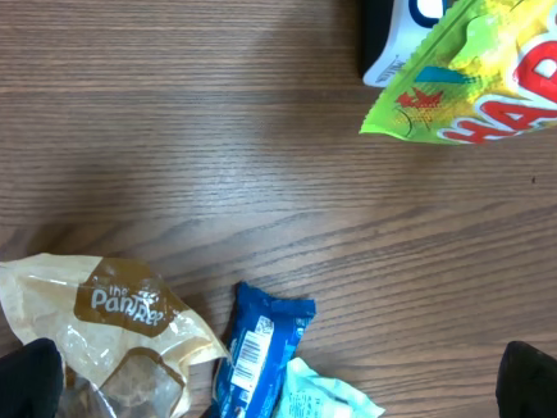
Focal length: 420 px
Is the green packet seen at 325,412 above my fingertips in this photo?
no
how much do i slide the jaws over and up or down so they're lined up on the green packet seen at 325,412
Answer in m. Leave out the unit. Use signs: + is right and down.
[0.035, 0.172]
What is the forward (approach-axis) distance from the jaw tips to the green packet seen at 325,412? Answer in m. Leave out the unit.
0.125
